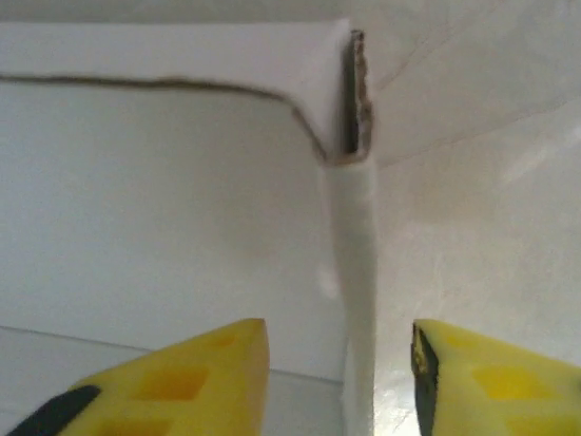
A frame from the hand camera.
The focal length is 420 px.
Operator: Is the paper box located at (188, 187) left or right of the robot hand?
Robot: left
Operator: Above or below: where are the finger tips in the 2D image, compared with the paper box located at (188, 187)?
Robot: below
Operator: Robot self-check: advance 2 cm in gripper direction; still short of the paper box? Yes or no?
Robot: yes
